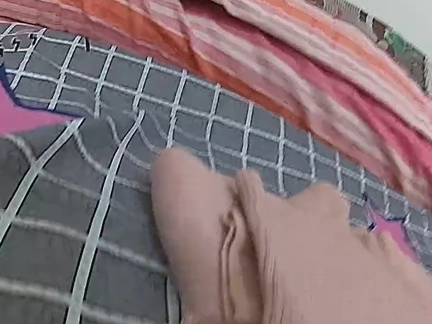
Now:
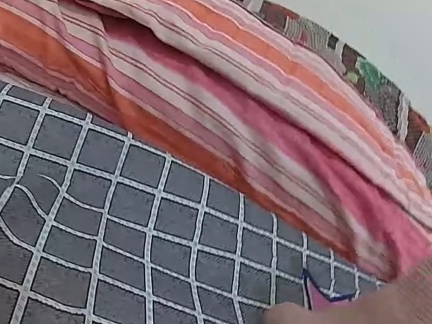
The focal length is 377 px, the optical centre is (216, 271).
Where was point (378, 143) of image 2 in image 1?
[412, 96]
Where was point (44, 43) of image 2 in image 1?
[130, 18]
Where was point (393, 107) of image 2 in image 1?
[419, 69]
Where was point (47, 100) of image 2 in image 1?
[149, 58]
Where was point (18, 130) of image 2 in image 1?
[128, 79]
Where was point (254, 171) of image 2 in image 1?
[312, 116]
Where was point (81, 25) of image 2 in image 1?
[162, 3]
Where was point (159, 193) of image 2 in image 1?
[247, 128]
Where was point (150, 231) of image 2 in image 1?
[244, 156]
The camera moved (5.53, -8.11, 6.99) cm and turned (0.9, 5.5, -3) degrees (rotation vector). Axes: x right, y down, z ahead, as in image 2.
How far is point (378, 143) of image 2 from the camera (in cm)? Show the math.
Same point in image 1: (412, 96)
Lens distortion: too large to triangulate
Depth by eye: about 43.8 cm
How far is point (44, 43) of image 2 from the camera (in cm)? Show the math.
Same point in image 1: (130, 18)
Lens distortion: too large to triangulate
Depth by eye: about 31.8 cm
